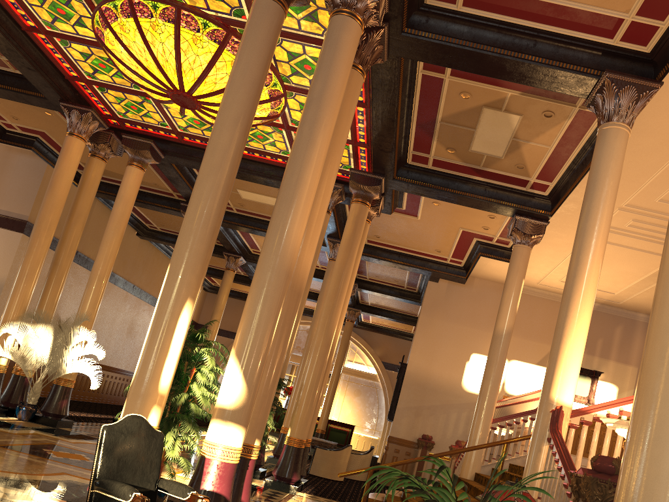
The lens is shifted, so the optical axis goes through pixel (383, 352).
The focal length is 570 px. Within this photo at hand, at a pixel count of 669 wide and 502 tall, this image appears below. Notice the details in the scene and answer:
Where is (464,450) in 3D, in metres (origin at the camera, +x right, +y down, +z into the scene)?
(1.24, 1.40, 8.08)

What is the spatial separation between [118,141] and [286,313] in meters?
8.07

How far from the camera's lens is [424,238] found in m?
14.0

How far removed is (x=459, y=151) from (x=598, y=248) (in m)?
4.09

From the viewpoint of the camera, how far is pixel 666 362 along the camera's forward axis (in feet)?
6.20

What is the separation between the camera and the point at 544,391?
6159mm

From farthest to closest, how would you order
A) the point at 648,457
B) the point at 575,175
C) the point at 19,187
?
the point at 19,187 > the point at 575,175 > the point at 648,457

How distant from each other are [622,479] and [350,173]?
9.39 metres

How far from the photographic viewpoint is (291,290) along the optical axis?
622 cm

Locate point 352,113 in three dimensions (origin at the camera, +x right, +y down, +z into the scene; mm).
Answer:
(-351, -2779, 6611)

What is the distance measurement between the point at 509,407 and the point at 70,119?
37.0ft

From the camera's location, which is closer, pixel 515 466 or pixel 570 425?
pixel 570 425

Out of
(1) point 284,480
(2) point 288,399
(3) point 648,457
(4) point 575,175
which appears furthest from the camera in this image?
(2) point 288,399

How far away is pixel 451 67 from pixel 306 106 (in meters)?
2.35

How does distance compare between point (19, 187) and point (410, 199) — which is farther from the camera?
point (19, 187)

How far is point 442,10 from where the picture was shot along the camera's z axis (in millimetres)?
6517

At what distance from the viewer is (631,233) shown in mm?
11178

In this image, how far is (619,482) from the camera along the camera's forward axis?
196cm

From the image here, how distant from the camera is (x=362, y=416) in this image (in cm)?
2693

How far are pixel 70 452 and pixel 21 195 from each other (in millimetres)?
9252

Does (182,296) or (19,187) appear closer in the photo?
(182,296)

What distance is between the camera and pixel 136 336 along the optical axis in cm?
2160

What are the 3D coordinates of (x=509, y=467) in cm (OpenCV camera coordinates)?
(237, 207, 1021)
